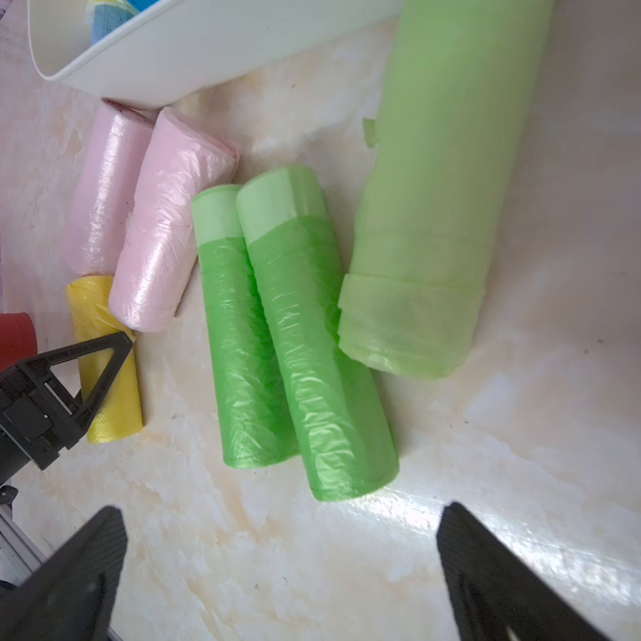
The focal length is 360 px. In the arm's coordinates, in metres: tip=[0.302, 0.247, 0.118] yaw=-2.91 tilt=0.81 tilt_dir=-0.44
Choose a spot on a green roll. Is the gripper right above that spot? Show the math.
Green roll: pixel (349, 450)
Where the gripper would land: (413, 433)
Offset right in the picture ≈ -0.015 m
Offset up in the picture ≈ -0.002 m
Picture right, in the arm's axes = (cos(yaw), sin(yaw)) = (cos(-2.91), sin(-2.91)) = (-0.973, -0.230)
Picture up, in the arm's axes = (-sin(yaw), cos(yaw)) = (0.230, -0.973)
Move = offset right · picture right + offset up · picture up = -0.015 · (-0.973, -0.230) + (-0.002) · (0.230, -0.973) = (0.014, 0.005) m
Goal = tip + move = (0.302, 0.247) + (0.014, 0.005) = (0.316, 0.252) m
Length of the move = √(0.014² + 0.005²) = 0.015 m
Lined up (within 0.02 m)? 0.015 < 0.02, so yes
